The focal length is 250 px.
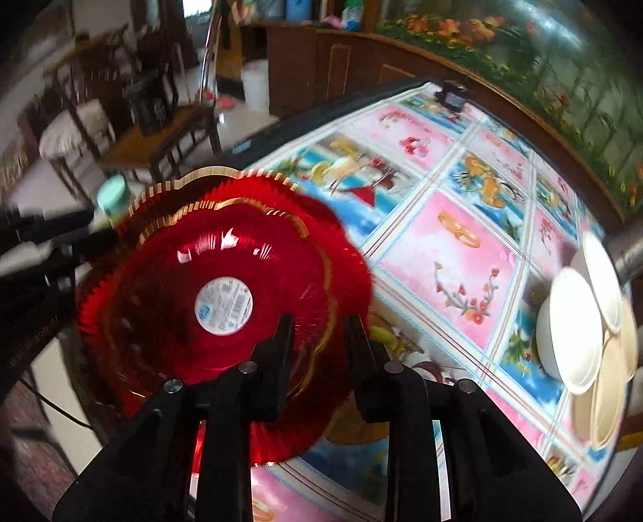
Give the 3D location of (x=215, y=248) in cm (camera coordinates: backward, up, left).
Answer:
(-18.6, 1.2, 8.2)

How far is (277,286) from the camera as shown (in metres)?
0.17

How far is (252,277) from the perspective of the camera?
18.0cm

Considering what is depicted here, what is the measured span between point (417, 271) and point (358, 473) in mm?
167

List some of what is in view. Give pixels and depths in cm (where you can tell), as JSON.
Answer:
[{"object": "beige plate", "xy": [607, 394]}, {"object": "table", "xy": [454, 249], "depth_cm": 21.4}]

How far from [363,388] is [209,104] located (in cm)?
110.6

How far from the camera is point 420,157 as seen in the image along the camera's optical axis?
10.88 inches

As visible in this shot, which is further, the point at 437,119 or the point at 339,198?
the point at 437,119

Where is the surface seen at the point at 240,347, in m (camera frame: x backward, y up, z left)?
(-0.158, -0.058, 0.053)

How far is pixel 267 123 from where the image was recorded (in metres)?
1.52

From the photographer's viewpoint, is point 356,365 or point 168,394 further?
point 356,365

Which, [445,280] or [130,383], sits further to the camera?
[445,280]

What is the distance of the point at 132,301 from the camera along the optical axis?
158 mm

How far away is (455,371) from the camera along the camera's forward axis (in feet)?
0.53

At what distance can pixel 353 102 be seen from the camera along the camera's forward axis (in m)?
0.34

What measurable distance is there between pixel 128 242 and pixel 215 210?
0.08m

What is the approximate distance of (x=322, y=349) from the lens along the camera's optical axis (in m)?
0.14

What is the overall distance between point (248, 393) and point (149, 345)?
133mm
